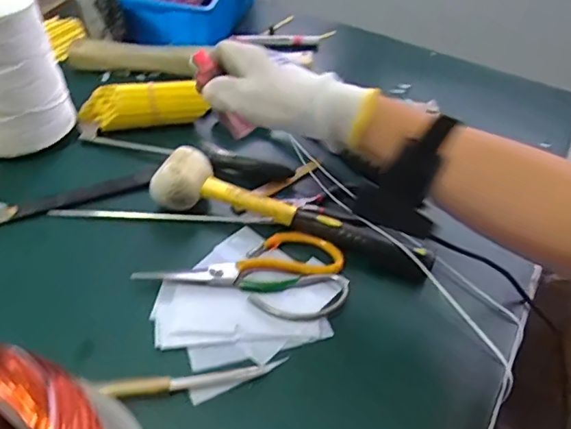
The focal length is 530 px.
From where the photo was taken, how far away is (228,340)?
1.424 ft

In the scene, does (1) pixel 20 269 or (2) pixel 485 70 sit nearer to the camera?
(1) pixel 20 269

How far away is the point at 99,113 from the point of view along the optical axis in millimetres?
627

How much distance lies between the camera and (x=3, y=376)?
19.7cm

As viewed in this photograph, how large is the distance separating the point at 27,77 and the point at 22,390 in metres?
0.433

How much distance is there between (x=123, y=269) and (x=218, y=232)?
98 mm

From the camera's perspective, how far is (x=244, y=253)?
1.679ft

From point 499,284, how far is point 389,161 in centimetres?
17.9

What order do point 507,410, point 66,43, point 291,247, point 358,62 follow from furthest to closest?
point 507,410 → point 358,62 → point 66,43 → point 291,247

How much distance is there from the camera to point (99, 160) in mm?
598

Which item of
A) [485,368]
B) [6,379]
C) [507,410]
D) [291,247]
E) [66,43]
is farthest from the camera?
[507,410]

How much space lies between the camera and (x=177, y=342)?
42.8 cm

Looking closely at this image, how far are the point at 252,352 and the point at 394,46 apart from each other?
2.076 feet

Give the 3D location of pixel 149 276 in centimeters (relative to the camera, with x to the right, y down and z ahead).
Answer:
(-12.2, 5.6, 47.4)

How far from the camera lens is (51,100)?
57.6cm

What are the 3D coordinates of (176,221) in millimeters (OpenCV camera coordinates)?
(-109, 7, 531)

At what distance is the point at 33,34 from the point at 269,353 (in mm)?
399

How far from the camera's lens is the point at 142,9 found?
0.734 m

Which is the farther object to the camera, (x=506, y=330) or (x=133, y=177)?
(x=133, y=177)

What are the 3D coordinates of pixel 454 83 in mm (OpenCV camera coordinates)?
(282, -219, 879)

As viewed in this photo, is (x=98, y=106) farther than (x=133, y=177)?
Yes

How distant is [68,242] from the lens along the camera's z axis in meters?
0.490

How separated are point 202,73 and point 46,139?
249 millimetres
